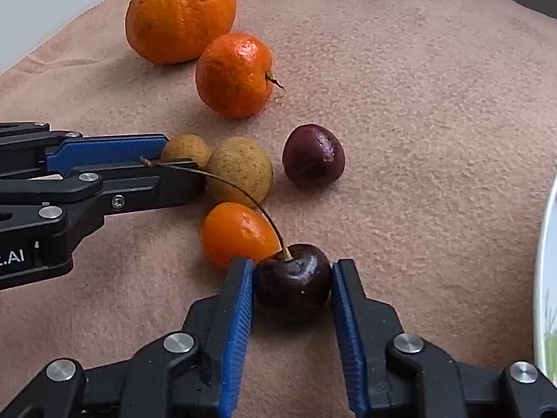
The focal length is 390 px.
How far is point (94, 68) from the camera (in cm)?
25.5
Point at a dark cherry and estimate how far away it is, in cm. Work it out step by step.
Pixel: (292, 286)
Opposite edges: (261, 303), (330, 265)
Span in pixels = sqrt((330 - 261)^2 + (303 - 265)^2) = 79 px
Real span ≈ 2.4 cm
Distance = focal length * real span / span in pixels = 390 * 2.4 / 79 = 11.8 cm
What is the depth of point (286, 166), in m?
0.152
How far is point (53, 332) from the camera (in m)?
0.129
